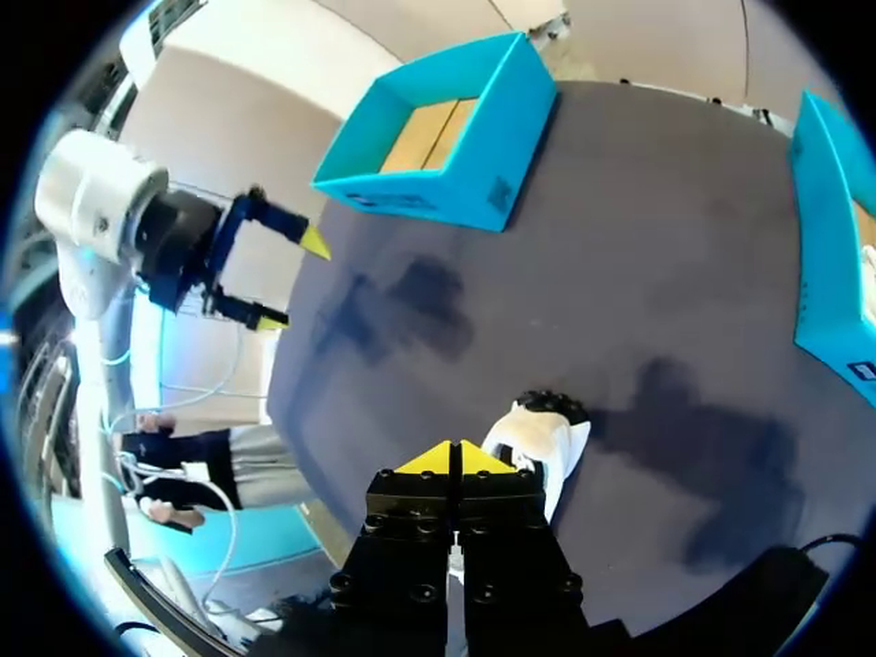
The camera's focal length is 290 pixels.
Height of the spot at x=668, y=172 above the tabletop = 0.0 centimetres
